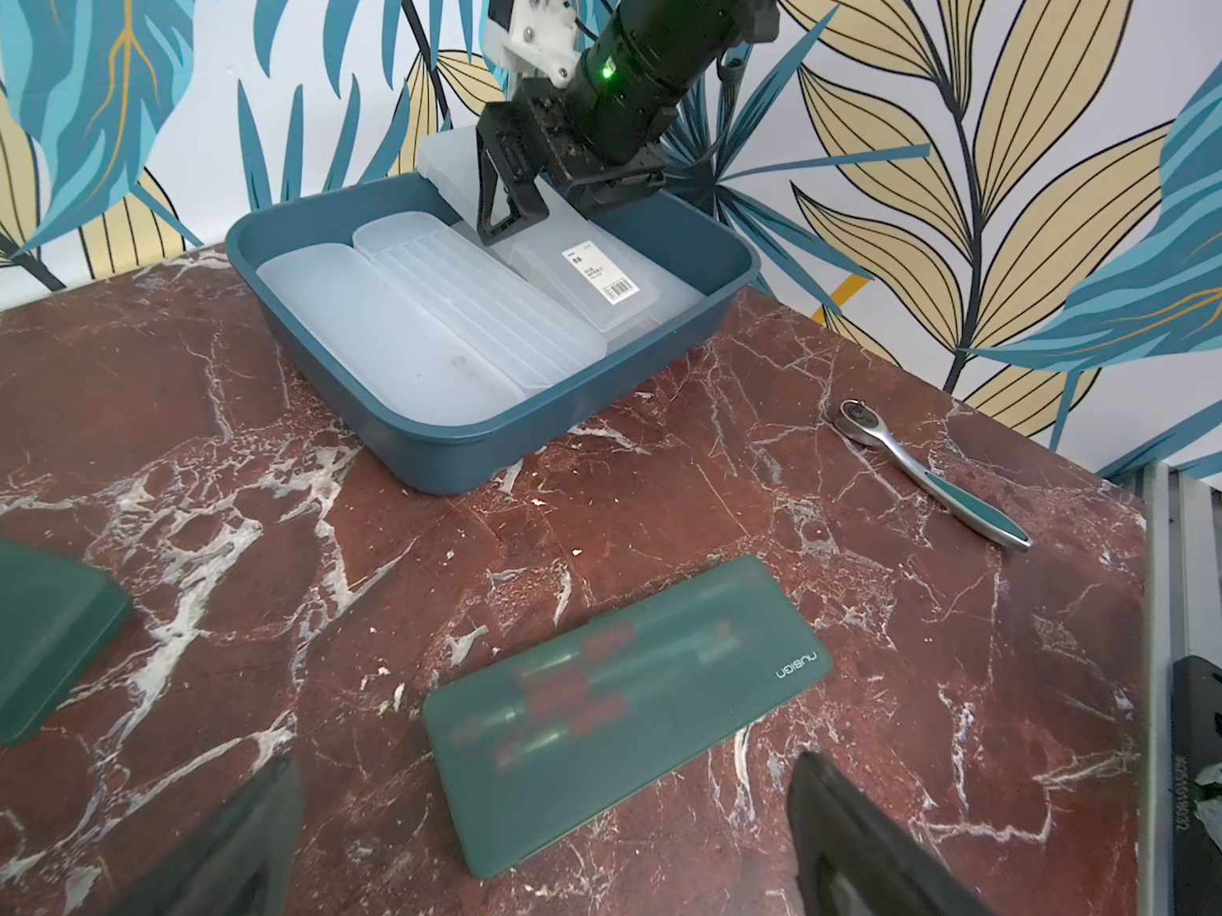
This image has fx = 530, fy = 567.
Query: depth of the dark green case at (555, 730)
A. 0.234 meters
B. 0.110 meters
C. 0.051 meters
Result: A. 0.234 meters
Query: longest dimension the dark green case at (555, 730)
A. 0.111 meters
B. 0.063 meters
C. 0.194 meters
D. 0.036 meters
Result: C. 0.194 meters
